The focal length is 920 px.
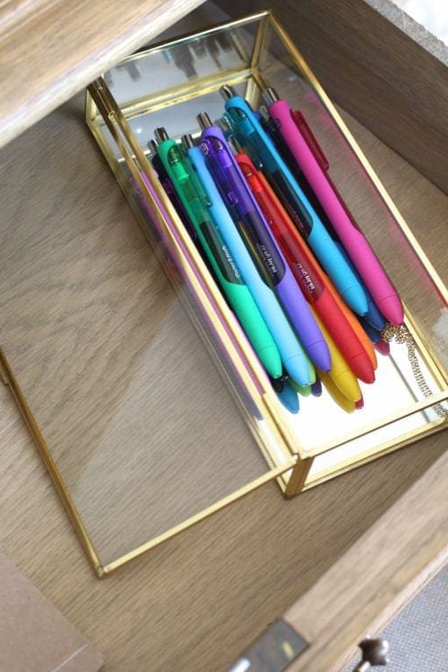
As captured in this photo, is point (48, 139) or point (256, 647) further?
point (48, 139)

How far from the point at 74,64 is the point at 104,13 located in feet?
0.09

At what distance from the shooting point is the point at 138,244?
53 centimetres

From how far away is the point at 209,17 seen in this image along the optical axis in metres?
0.62

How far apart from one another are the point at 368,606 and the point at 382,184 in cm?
29

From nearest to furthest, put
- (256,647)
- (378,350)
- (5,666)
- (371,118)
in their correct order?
(256,647) → (5,666) → (378,350) → (371,118)

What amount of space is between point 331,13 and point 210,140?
4.2 inches

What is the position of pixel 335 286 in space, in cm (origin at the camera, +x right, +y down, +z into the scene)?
(6, -3, 50)

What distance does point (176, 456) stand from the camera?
0.46 meters

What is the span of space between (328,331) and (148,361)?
0.10 m

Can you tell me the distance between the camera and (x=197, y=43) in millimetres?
577

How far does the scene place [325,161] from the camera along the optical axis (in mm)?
536

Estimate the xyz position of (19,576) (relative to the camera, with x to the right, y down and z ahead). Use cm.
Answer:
(-10, 11, 44)

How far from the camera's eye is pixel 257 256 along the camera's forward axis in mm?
492

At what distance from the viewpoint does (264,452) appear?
1.44 feet

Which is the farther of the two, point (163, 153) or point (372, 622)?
point (163, 153)

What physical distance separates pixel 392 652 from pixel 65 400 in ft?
1.34

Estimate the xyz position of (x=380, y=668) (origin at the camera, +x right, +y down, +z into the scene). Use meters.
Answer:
(0.13, 0.27, 0.74)

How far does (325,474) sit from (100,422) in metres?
0.12

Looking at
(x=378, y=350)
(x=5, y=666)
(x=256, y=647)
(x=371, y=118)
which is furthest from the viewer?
(x=371, y=118)

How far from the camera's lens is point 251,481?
0.44 metres

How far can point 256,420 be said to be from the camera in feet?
1.46

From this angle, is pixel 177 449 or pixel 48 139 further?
pixel 48 139
